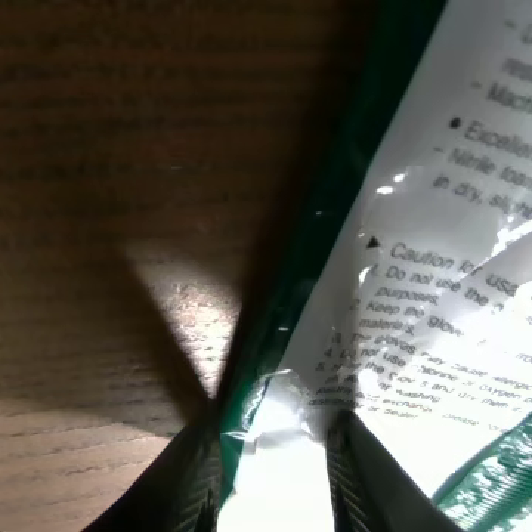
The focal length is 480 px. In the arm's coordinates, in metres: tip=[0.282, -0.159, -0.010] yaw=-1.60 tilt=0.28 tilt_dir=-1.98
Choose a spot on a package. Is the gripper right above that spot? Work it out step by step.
Package: at (500, 315)
Going straight down, the gripper lands at: (264, 436)
Offset right in the image ≈ 0.040 m
Offset up in the image ≈ 0.028 m
Image right, in the arm's axes = (cos(yaw), sin(yaw)) = (cos(-1.60), sin(-1.60)) = (-0.029, -1.000)
Image up, in the arm's axes = (-sin(yaw), cos(yaw)) = (1.000, -0.029)
Move = offset right × image right + offset up × image up = 0.040 × (-0.029, -1.000) + 0.028 × (1.000, -0.029) = (0.027, -0.041) m
Target = tip + move = (0.282, -0.159) + (0.027, -0.041) = (0.309, -0.200) m
Length of the move = √(0.027² + (-0.041)²) = 0.049 m
Lined up (within 0.02 m)? 0.049 ≥ 0.02, so no
